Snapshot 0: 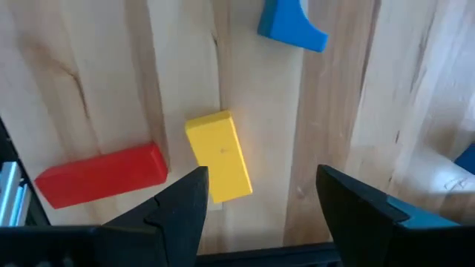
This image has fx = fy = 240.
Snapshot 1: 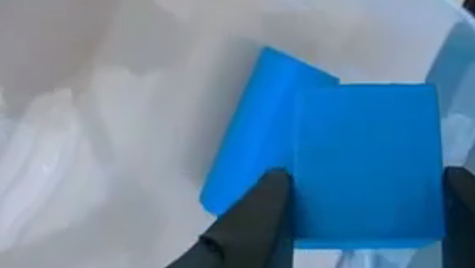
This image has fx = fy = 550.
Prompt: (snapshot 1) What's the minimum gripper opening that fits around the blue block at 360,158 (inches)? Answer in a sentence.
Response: The real-world width of the blue block at 360,158 is close to 1.1 inches.

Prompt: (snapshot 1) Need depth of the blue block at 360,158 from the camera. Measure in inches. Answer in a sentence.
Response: Measured from the camera, the blue block at 360,158 is 4.2 inches away.

